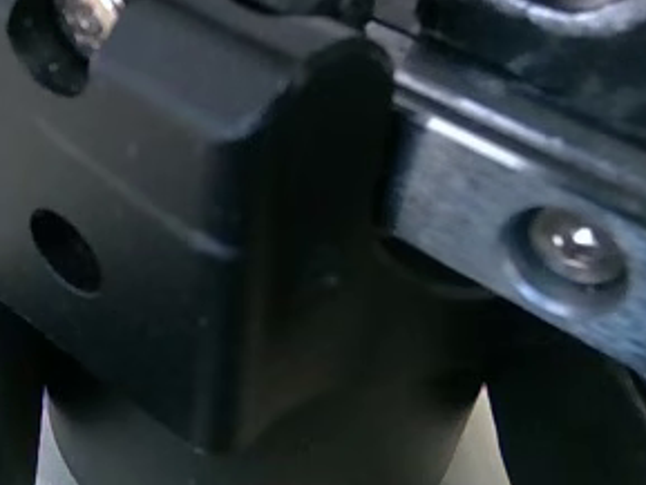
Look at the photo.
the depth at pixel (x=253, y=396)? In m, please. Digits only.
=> 0.056
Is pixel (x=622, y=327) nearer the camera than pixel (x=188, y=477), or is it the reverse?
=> pixel (x=622, y=327)
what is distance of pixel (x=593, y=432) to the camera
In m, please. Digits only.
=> 0.073
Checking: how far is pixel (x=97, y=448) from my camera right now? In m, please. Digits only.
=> 0.081
